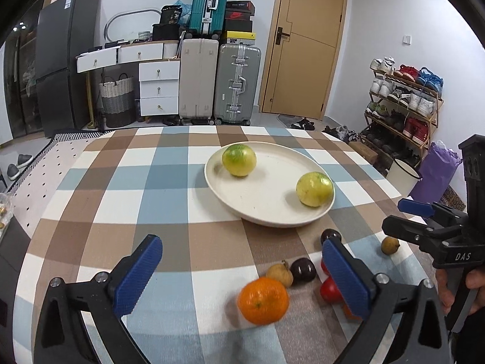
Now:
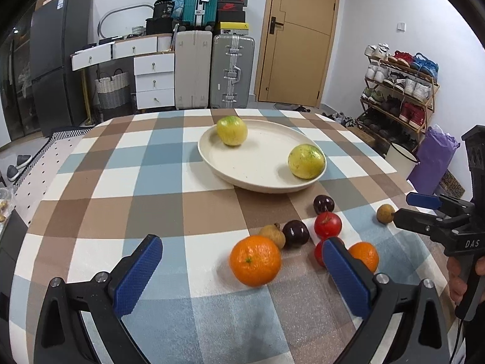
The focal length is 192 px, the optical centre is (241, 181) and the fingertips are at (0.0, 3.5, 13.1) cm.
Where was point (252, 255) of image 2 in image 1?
[261, 300]
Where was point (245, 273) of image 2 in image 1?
[254, 315]
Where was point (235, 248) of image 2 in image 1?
[244, 290]
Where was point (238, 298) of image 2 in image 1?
[246, 335]
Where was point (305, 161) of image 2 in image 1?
[313, 190]
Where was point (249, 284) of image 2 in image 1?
[257, 323]
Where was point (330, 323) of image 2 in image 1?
[331, 355]
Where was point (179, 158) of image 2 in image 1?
[184, 182]
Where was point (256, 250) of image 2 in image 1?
[265, 294]
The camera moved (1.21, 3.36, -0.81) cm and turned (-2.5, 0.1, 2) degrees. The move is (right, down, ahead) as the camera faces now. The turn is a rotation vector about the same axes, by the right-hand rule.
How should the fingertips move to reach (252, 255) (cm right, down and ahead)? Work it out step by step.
Same point in image 1: (261, 300)
Lens distortion: too large to triangulate
Depth ≈ 15.9 cm
Right of the camera ≈ 0.9 cm
Down from the camera ≈ 6.5 cm
Offset = (right, down, depth) - fingertips = (0.9, 6.5, 15.9) - (0.0, 3.5, 13.1) = (0.9, 3.0, 2.8) cm
Between the fingers? no
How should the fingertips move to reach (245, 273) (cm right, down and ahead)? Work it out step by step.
Same point in image 1: (254, 315)
Lens distortion: too large to triangulate
Depth ≈ 15.4 cm
Right of the camera ≈ 0.3 cm
Down from the camera ≈ 8.1 cm
Offset = (right, down, depth) - fingertips = (0.3, 8.1, 15.4) - (0.0, 3.5, 13.1) = (0.3, 4.6, 2.3) cm
Between the fingers? no
